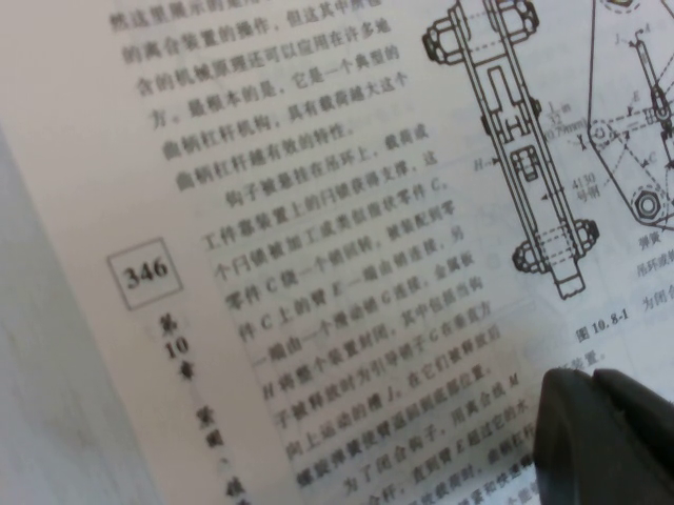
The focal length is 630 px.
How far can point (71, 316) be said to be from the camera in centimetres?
10.4

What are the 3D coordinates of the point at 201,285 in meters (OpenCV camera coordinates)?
(-0.023, 0.004, 0.113)

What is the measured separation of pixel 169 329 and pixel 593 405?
6.9cm

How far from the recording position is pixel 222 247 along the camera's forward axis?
4.52 inches

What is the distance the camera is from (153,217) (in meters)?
0.110

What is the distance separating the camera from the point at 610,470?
3.11 inches

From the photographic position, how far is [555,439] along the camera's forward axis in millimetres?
101

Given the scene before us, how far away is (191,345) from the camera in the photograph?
0.111 m

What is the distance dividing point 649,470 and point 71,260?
89 millimetres

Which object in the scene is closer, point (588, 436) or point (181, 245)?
point (588, 436)

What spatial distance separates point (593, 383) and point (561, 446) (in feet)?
0.049

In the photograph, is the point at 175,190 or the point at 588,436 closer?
the point at 588,436

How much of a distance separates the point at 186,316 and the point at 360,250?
0.036 m

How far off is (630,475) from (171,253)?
7.7cm

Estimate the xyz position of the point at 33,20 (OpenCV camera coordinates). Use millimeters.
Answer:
(-43, -35, 93)

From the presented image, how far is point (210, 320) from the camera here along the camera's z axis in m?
0.113

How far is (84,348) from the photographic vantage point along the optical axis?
10.5 centimetres

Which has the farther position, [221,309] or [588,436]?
[221,309]

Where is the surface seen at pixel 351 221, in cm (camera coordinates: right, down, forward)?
(0.4, -0.8, 12.5)

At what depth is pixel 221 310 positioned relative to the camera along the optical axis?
4.48 inches
